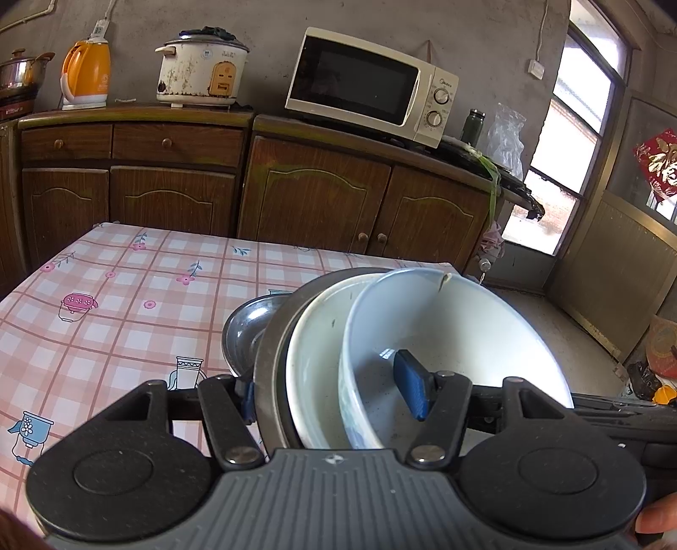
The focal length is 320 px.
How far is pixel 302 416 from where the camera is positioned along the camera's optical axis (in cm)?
9.3

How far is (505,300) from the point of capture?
71.28 inches

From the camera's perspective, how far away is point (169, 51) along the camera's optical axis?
60.3cm

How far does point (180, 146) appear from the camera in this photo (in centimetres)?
65.3

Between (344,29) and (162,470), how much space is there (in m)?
1.33

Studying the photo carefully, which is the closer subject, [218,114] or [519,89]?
[218,114]

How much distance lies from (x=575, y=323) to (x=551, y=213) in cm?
83.0

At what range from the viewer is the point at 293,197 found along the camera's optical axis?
786 millimetres

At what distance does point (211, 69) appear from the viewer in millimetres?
667

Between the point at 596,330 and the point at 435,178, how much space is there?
1.89 meters

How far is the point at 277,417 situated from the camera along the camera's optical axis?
9.4 cm

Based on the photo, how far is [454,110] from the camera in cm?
114.6

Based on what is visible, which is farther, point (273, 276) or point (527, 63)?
point (527, 63)

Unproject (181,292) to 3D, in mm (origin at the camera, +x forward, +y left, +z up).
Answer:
(457, 244, -6)

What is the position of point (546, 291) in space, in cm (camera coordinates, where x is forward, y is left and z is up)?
(207.7, -165.0, -2.6)

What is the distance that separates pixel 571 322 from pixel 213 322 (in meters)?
2.36

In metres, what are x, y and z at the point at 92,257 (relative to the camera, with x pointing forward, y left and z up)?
(0.447, 0.443, 0.056)

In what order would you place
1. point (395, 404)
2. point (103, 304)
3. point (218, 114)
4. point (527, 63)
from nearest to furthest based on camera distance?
1. point (395, 404)
2. point (103, 304)
3. point (218, 114)
4. point (527, 63)

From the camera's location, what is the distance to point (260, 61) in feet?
3.04

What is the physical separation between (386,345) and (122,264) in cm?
51.2

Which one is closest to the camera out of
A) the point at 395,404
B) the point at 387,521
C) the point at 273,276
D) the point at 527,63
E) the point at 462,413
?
the point at 387,521

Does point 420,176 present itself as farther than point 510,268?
No

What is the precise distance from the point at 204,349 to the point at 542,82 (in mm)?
1807
